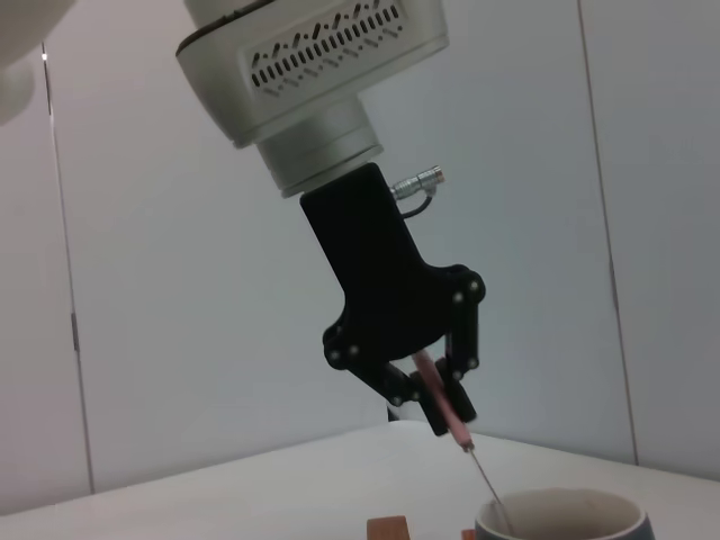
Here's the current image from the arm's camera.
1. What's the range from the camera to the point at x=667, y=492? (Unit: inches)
The camera is 23.0 in from the point at x=667, y=492.
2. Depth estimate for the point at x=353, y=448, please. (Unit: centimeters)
86.2 cm from the camera.
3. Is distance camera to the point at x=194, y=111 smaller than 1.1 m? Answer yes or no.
Yes.
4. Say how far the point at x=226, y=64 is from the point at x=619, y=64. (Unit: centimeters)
~48.5 cm
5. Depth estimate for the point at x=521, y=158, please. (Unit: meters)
Looks like 0.757 m.
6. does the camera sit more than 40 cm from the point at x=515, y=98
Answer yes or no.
Yes.
